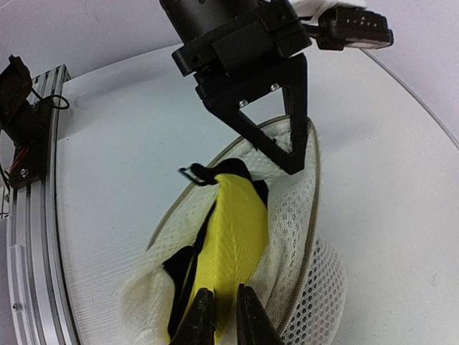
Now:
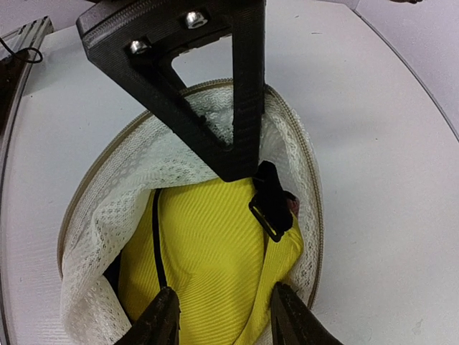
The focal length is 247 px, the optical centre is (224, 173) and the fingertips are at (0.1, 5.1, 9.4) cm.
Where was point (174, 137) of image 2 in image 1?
[255, 154]
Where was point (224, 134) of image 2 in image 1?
[285, 147]
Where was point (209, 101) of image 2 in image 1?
[274, 129]
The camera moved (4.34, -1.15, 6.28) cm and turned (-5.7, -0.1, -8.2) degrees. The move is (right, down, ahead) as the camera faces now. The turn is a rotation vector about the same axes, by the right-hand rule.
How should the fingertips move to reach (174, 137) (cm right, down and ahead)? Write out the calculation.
In image 1: (255, 154)
Lens distortion: small
Without the rotation = (255, 154) rotated by (5.7, 0.1, 8.2) degrees = (260, 134)
Shift in x = 260 - 174 = 86 px
Pixels from centre = 260 - 224 = 36 px
Depth = (focal length × move right - pixels from centre × move ahead) / shift = (247 × 4.34 - 36 × 6.28) / 86 = (1071.98 - 226.08) / 86 = 845.9 / 86 = 9.8 cm
Right of the camera = (x - centre x) × depth / focal length = (174 - 224) × 9.8 / 247 = -2.0 cm
Down from the camera = (y - centre y) × depth / focal length = (137 - 173) × 9.8 / 247 = -1.4 cm
Offset = (right, down, depth) - fingertips = (-2.0, -1.4, 9.8) - (0.1, 5.1, 9.4) = (-2.1, -6.5, 0.4) cm
If I closed now, would that point be between the fingertips? no
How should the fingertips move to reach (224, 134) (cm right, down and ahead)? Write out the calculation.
In image 1: (285, 147)
Lens distortion: small
Without the rotation = (285, 147) rotated by (5.7, 0.1, 8.2) degrees = (291, 131)
Shift in x = 291 - 224 = 67 px
Pixels from centre = 291 - 224 = 67 px
Depth = (focal length × move right - pixels from centre × move ahead) / shift = (247 × 4.34 - 67 × 6.28) / 67 = (1071.98 - 420.76) / 67 = 651.22 / 67 = 9.7 cm
Right of the camera = (x - centre x) × depth / focal length = (224 - 224) × 9.7 / 247 = 0.0 cm
Down from the camera = (y - centre y) × depth / focal length = (134 - 173) × 9.7 / 247 = -1.5 cm
Offset = (right, down, depth) - fingertips = (0.0, -1.5, 9.7) - (0.1, 5.1, 9.4) = (-0.1, -6.6, 0.3) cm
If I closed now, would that point be between the fingertips? no
